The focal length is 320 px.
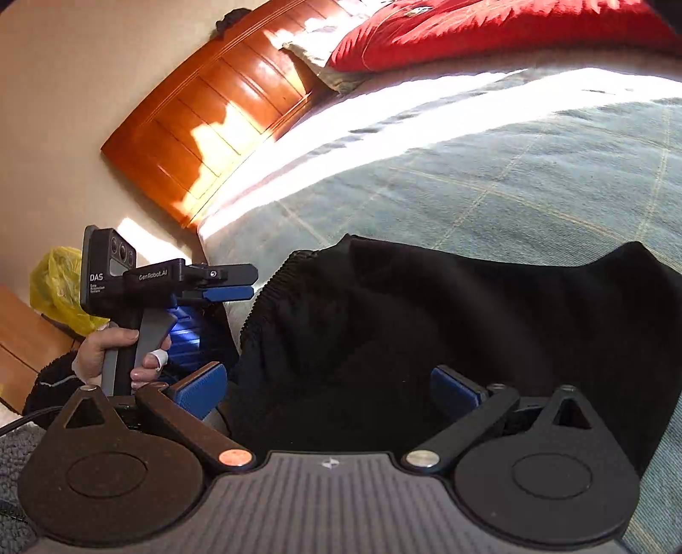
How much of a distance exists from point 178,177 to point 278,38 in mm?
736

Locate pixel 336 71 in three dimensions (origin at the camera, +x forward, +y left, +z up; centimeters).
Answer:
(99.9, -2.1, 84.3)

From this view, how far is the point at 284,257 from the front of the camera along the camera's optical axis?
0.464 metres

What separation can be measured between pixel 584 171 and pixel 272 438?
0.364m

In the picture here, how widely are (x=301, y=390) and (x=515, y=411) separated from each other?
0.193 meters

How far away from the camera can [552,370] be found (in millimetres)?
142

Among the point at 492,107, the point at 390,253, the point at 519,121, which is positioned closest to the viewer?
the point at 390,253

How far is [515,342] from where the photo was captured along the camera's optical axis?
0.163 m

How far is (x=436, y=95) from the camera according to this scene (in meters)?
0.513

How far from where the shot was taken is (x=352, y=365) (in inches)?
8.95

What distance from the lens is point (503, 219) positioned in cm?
24.7

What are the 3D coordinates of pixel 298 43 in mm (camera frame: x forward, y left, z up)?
(986, 133, 1002)

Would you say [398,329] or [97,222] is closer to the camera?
[398,329]

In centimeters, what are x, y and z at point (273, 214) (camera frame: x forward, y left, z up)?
(60.8, 11.6, 15.5)

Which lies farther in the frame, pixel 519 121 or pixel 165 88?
pixel 165 88

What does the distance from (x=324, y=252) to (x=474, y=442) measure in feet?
0.859

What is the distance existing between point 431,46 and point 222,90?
0.838m

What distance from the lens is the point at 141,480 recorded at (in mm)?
43

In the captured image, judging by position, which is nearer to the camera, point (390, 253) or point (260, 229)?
point (390, 253)

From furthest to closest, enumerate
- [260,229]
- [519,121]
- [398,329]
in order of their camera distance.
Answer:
[260,229], [519,121], [398,329]

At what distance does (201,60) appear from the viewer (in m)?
0.953

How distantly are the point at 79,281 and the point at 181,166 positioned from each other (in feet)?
2.181

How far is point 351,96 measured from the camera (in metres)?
0.904
